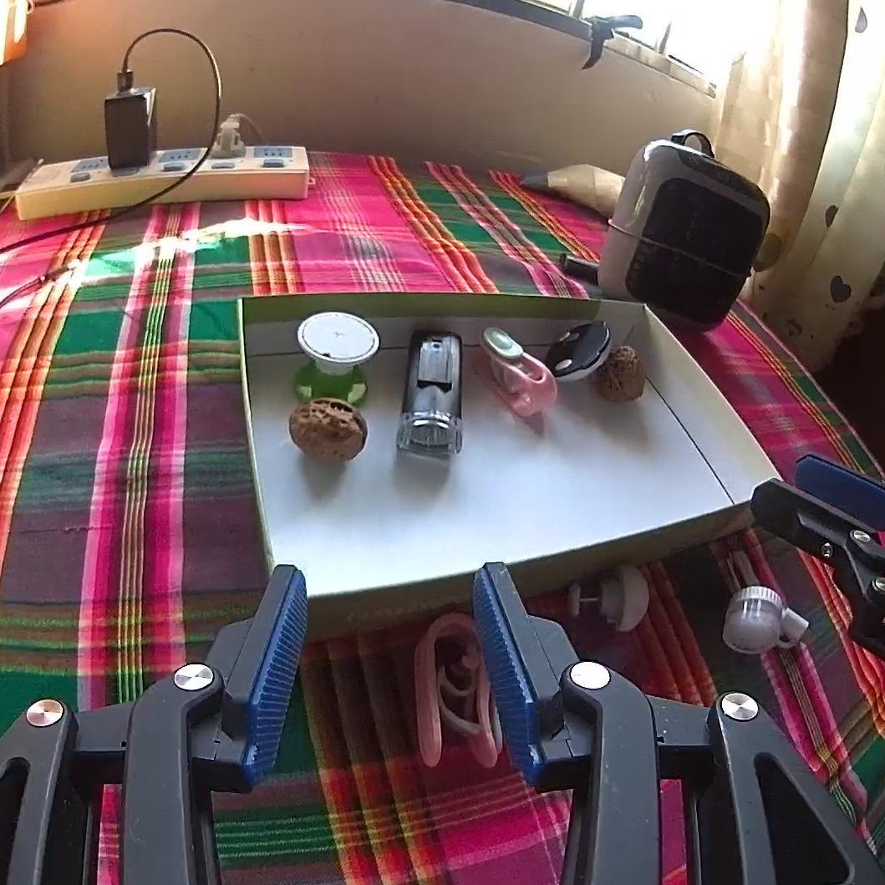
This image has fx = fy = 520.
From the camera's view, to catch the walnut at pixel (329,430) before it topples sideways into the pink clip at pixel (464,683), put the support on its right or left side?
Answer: right
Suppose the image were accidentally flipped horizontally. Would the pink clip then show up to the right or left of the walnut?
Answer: left
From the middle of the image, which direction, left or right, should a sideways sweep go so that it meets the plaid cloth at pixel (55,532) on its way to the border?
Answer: left
